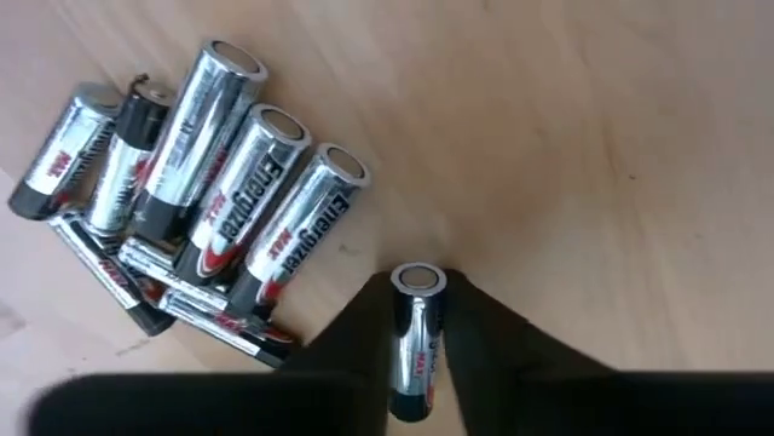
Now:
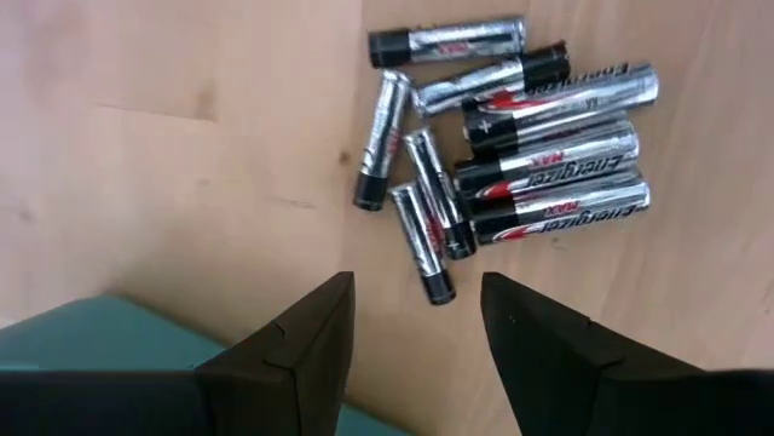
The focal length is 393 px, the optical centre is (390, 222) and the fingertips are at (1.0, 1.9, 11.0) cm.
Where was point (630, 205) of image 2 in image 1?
[334, 199]
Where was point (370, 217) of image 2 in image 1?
[173, 331]
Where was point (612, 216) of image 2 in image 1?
[332, 217]
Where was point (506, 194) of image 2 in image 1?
[226, 260]
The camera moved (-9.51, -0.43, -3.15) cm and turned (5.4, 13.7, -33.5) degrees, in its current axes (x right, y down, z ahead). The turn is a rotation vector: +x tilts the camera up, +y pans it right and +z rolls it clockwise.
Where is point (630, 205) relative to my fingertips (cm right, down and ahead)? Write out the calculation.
In image 1: (334, 199)
Lens distortion: small
With the camera's turn undone = (334, 199) rotated by (-5.4, -13.7, 33.5) degrees = (252, 177)
Disparity in x = 252 - 630 = -378 px
Pixels from centre = 252 - 390 = -138 px
Depth = (focal length × move right - pixels from centre × move ahead) / disparity = (393 × (-9.51) - (-138) × (-3.15)) / (-378) = (-3737.43 - 434.7) / (-378) = -4172.13 / (-378) = 11.0 cm
Right of the camera = (x - centre x) × depth / focal length = (630 - 390) × 11.0 / 393 = 6.7 cm
Down from the camera = (y - centre y) × depth / focal length = (205 - 222) × 11.0 / 393 = -0.5 cm
From the fingertips = (right, down, depth) - fingertips = (6.7, -0.5, 11.0) - (1.0, 1.9, 11.0) = (5.7, -2.4, 0.0) cm
Would closing now pinch that exact spot? no
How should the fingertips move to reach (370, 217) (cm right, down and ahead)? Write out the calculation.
In image 1: (173, 331)
Lens distortion: small
With the camera's turn undone = (173, 331) rotated by (-5.4, -13.7, 33.5) degrees = (-16, 195)
Disparity in x = -16 - 370 = -386 px
Pixels from centre = -16 - 390 = -406 px
Depth = (focal length × move right - pixels from centre × move ahead) / disparity = (393 × (-9.51) - (-406) × (-3.15)) / (-386) = (-3737.43 - 1278.9) / (-386) = -5016.33 / (-386) = 13.0 cm
Right of the camera = (x - centre x) × depth / focal length = (370 - 390) × 13.0 / 393 = -0.7 cm
Down from the camera = (y - centre y) × depth / focal length = (217 - 222) × 13.0 / 393 = -0.2 cm
From the fingertips = (right, down, depth) - fingertips = (-0.7, -0.2, 13.0) - (1.0, 1.9, 11.0) = (-1.7, -2.1, 2.0) cm
Would closing now pinch that exact spot? no
